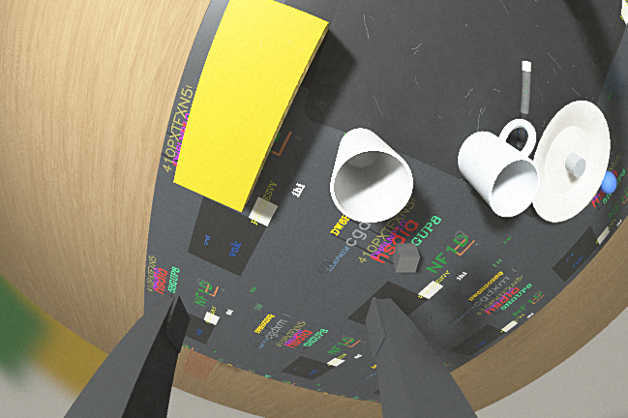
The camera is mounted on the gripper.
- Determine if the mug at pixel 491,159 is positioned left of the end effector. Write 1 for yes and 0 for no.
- 0
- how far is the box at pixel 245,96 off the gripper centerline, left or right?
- left by 4.0 centimetres
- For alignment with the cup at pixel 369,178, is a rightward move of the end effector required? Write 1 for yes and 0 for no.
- 1
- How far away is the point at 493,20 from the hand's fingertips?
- 37.2 centimetres
